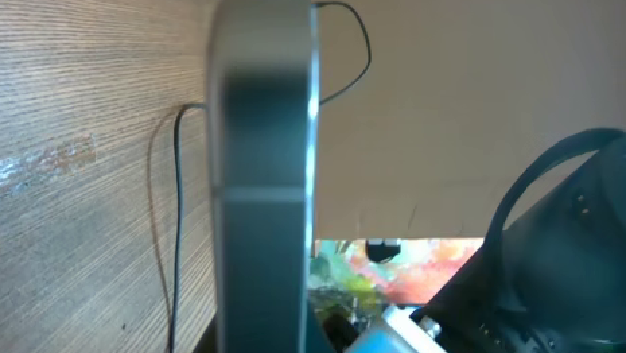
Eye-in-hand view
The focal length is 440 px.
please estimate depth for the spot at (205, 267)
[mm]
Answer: Its depth is about 401 mm.
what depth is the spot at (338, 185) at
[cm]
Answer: Depth: 103.2 cm.
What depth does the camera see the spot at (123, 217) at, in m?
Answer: Maybe 0.270 m.
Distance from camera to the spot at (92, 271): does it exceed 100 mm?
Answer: Yes.
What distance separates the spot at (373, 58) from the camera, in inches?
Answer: Roughly 36.3 in from the viewpoint.
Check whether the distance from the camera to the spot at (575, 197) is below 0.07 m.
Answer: No.
